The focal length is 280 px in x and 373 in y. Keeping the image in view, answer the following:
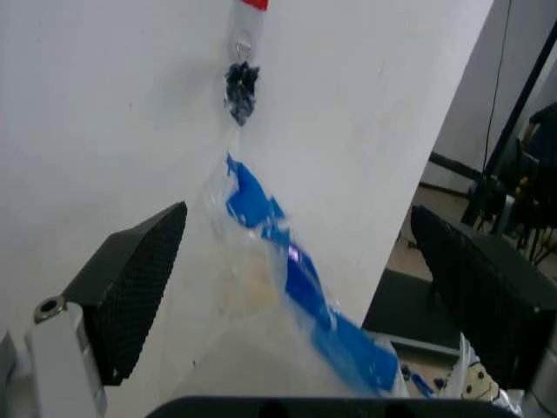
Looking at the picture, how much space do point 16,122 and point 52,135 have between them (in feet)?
0.10

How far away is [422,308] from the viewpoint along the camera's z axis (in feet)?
4.34

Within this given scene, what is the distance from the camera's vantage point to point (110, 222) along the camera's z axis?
0.38m

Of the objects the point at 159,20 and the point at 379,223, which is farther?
the point at 379,223

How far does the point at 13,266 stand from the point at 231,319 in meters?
0.33

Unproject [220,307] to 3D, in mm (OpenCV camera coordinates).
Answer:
(-105, 133, 524)

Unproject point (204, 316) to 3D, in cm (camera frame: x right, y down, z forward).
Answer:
(-13.3, 14.2, 51.3)

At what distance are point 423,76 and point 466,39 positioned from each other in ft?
0.43

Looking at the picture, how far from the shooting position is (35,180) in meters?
0.32

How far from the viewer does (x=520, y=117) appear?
3.890ft

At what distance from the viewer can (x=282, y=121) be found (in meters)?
0.45

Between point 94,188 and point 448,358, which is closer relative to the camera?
point 94,188

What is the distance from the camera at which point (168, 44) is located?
0.34 metres

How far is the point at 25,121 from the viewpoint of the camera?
297 mm

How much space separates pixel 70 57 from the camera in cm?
29.6

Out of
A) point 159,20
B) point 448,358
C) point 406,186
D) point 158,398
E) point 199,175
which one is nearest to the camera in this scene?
point 159,20

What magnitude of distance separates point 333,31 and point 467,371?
0.78 meters

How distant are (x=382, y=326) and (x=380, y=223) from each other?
22.10 inches

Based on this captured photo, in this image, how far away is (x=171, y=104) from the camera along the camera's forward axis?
0.36 metres

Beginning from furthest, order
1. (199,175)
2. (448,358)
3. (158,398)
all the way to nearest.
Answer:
1. (448,358)
2. (158,398)
3. (199,175)

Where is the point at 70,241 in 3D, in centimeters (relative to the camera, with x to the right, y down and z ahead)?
(-26.7, 2.8, 36.0)

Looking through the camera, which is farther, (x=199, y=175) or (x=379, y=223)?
(x=379, y=223)

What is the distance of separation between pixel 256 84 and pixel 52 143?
0.25m
